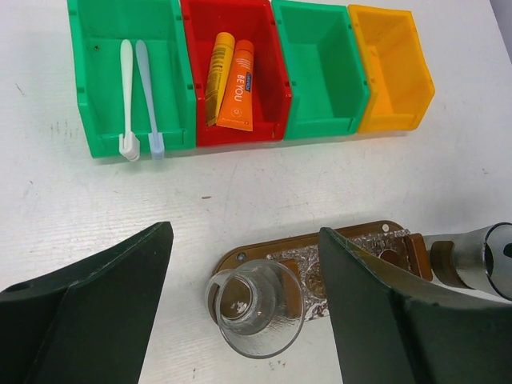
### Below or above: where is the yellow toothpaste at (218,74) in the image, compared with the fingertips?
Above

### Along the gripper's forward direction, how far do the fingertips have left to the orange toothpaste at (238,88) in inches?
Approx. 11.3 inches

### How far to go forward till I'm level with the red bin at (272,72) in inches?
Approx. 12.1 inches

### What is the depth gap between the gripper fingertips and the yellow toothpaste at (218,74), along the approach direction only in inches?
Approx. 12.0 inches

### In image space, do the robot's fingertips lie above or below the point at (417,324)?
Above

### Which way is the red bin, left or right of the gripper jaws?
Right

